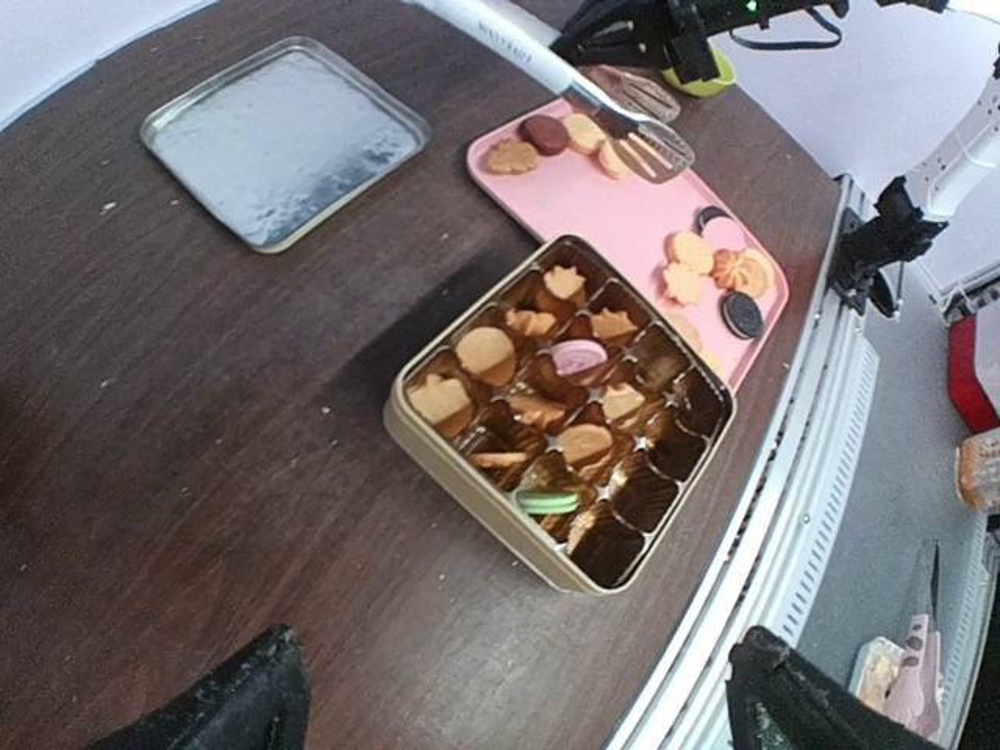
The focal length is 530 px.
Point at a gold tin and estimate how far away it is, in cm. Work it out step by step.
Position in the image: (591, 550)
Endpoints: (464, 315), (674, 518)
Size in pixels = sqrt((674 - 464)**2 + (518 - 315)**2) = 292 px
Actual size ~ 18.2 cm
Distance = focal length * actual size / size in pixels = 530 * 18.2 / 292 = 33.0 cm
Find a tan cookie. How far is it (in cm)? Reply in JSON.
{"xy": [511, 157], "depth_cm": 41.8}
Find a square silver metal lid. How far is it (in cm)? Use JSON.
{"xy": [286, 133], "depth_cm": 36.4}
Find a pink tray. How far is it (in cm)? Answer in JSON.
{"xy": [627, 217], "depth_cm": 45.7}
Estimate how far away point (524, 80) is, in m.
0.480
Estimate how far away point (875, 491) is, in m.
0.477
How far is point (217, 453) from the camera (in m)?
0.284
